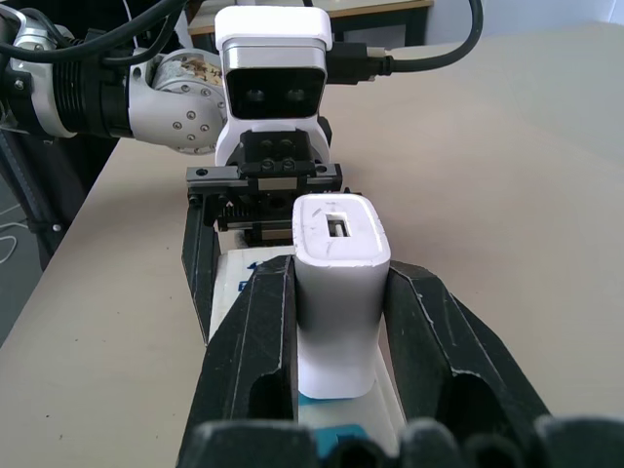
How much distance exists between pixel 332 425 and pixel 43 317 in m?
0.175

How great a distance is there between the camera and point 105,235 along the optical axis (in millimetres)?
253

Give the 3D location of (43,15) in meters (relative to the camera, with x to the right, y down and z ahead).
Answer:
(-0.151, -0.125, 0.222)

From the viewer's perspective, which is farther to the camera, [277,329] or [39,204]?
[39,204]

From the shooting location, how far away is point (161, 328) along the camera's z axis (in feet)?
0.597

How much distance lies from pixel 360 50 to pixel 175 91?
0.406 ft

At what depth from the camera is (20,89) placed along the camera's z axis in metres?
0.220

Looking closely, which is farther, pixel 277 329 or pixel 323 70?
pixel 323 70

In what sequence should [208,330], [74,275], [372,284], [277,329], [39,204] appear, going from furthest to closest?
[39,204], [74,275], [208,330], [372,284], [277,329]

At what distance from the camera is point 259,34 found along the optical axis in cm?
14.6

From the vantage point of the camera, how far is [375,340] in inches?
3.92

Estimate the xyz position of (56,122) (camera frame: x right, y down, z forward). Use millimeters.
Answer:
(-153, -67, 236)

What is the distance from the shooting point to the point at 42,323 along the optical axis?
19.5cm

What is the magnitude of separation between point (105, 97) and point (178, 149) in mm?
52

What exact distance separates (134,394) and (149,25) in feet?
0.501

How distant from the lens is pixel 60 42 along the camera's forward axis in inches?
8.67

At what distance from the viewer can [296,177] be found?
180 millimetres

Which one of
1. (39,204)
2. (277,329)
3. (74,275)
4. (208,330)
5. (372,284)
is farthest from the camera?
(39,204)

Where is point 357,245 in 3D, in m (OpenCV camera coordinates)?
(0.012, 0.003, 0.090)

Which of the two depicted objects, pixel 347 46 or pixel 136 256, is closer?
pixel 347 46

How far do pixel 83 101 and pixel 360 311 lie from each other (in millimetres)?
224

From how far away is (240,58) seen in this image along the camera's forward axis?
5.84 inches

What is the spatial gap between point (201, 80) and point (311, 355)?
0.197 m
